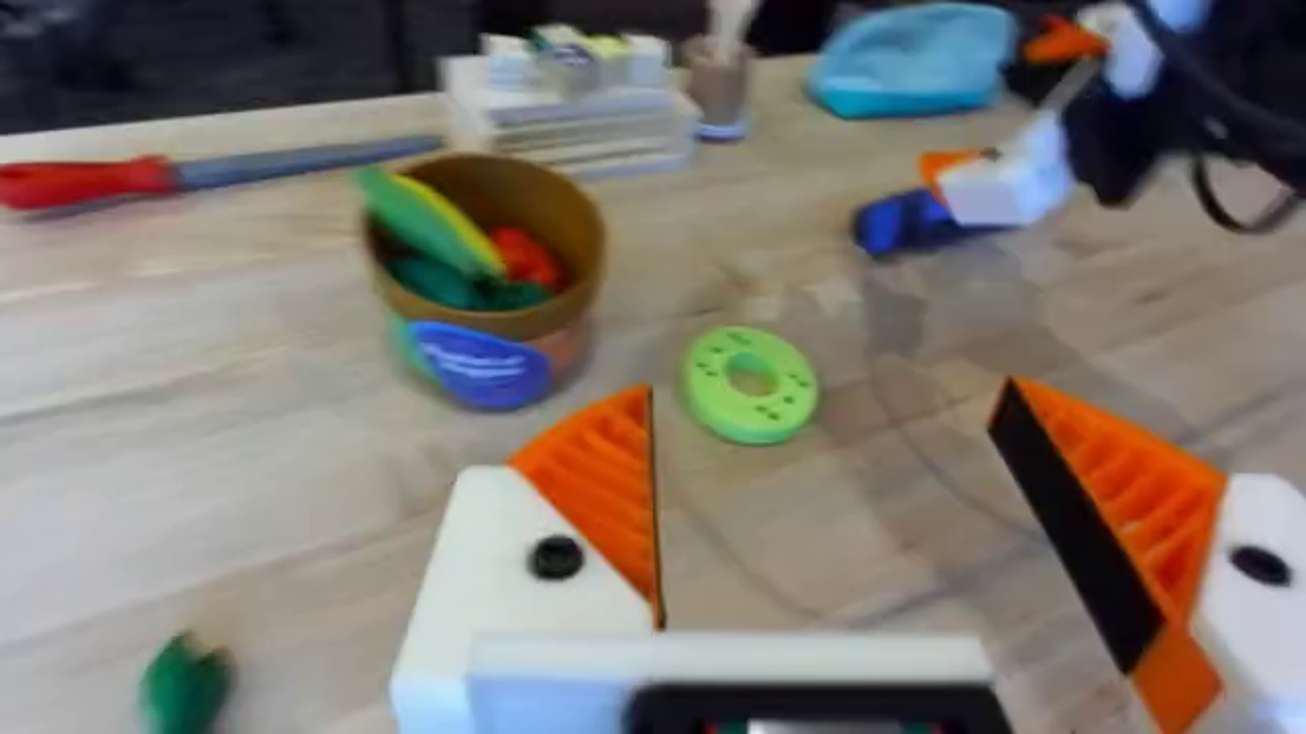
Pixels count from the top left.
> How wide should I open the fingers to get around the green disc at 749,386?
Approximately 9.1 centimeters.
